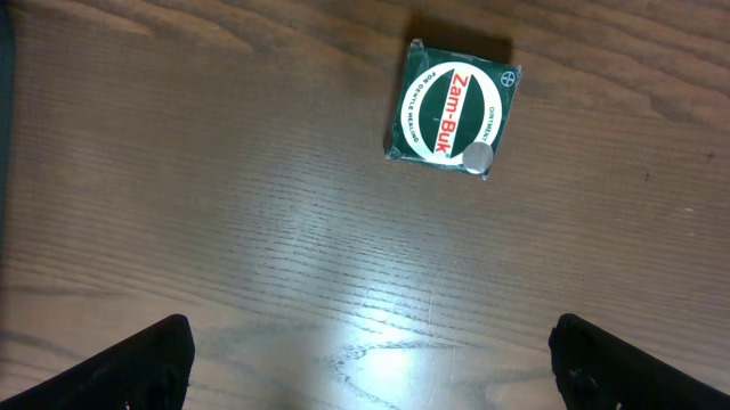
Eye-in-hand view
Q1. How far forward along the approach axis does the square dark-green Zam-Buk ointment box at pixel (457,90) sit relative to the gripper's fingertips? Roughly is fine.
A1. 0.14 m

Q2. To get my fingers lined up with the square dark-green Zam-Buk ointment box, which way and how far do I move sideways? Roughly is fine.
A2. right by 0.05 m

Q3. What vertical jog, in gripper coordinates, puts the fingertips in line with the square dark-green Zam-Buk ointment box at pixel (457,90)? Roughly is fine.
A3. up by 0.04 m

